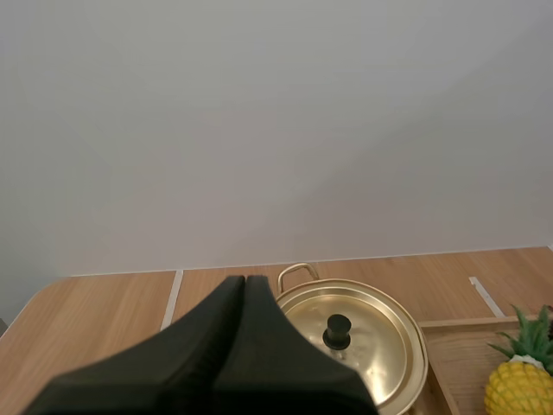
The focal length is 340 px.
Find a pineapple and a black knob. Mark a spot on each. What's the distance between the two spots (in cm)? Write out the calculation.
Pineapple: pixel (519, 388), depth ≈ 29.7 cm
Black knob: pixel (337, 339), depth ≈ 31.8 cm
Gap in the image plane ≈ 16.4 cm
Depth gap = 31.8 − 29.7 = 2.1 cm
Total distance = √(gap in the image plane² + depth gap²) = √(16.4² + 2.1²) = 16.5 cm
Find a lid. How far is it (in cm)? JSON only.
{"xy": [356, 323], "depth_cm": 35.0}
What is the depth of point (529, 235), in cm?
53.9
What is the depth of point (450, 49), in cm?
37.1
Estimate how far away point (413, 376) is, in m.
0.300
